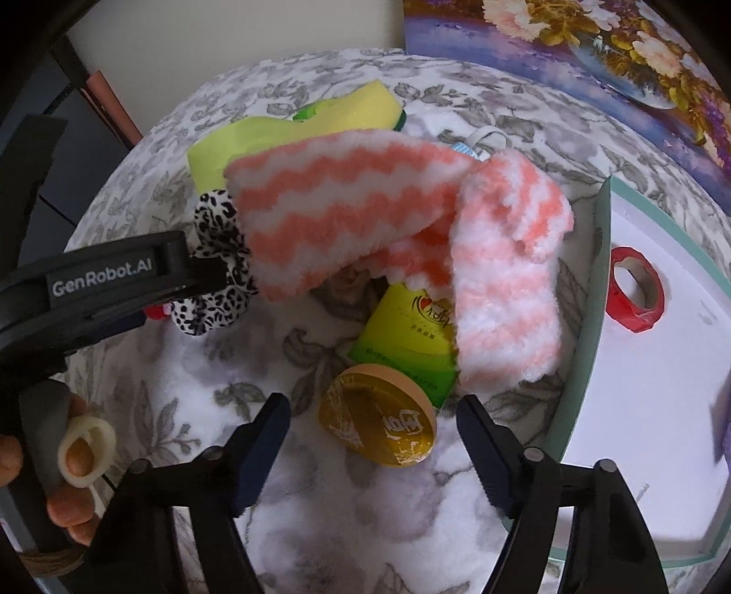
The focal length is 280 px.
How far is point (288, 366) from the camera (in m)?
0.147
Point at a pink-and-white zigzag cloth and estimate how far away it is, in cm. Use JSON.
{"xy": [412, 211], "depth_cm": 8.7}
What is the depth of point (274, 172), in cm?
7.5
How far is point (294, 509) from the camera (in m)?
0.121
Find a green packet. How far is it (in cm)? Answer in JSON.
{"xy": [407, 335], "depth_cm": 11.8}
